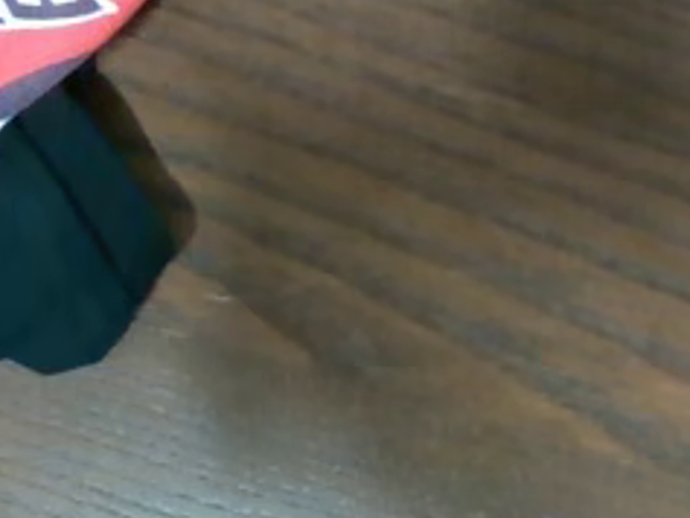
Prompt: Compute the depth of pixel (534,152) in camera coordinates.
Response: 21.6 cm

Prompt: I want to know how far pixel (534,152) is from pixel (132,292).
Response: 9.4 cm

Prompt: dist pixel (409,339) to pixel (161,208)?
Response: 6.3 cm

